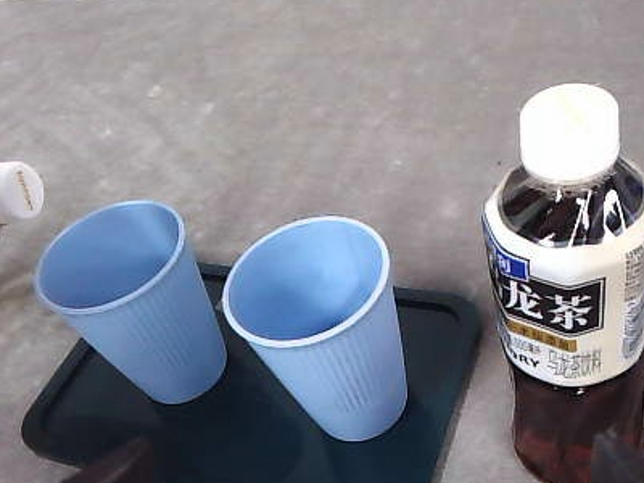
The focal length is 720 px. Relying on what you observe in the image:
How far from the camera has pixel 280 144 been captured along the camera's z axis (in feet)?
2.002

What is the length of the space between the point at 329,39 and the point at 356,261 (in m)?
0.390

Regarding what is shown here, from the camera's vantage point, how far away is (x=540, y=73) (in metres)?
0.588

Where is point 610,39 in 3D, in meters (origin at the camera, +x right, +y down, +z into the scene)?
(0.237, -0.165, 0.593)

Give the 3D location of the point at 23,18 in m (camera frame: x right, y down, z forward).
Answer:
(-0.354, -0.264, 0.913)

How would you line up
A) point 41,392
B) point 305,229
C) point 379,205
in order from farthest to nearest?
1. point 379,205
2. point 41,392
3. point 305,229

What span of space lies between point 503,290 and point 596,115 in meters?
0.071

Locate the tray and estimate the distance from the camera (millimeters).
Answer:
[408,467], 372 millimeters

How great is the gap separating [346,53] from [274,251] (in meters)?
0.358

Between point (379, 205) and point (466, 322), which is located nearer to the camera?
point (466, 322)

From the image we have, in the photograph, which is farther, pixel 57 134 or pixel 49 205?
pixel 57 134

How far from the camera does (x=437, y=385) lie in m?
0.403

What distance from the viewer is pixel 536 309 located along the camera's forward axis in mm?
254

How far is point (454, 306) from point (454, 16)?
0.346 metres

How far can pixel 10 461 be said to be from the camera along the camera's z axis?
45.0cm

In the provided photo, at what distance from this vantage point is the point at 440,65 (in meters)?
0.631

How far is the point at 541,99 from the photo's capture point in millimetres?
235

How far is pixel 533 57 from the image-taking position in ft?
1.981
